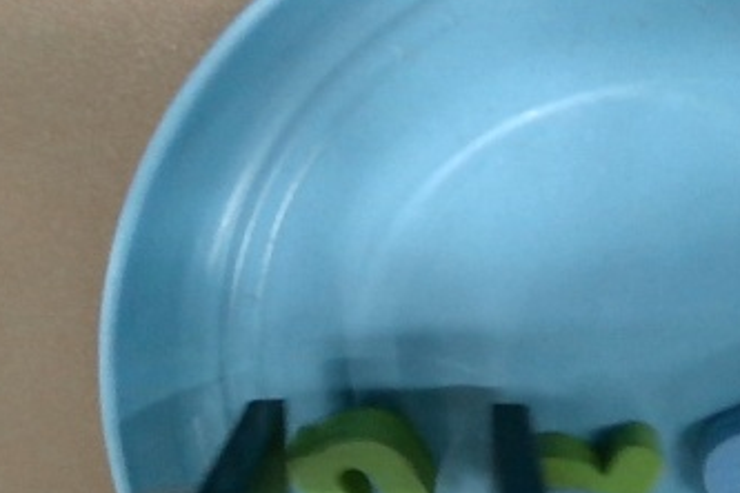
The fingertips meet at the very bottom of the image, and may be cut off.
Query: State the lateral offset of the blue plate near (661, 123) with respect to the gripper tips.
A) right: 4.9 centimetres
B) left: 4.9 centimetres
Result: A)
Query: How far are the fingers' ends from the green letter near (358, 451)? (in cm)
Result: 1.1 centimetres
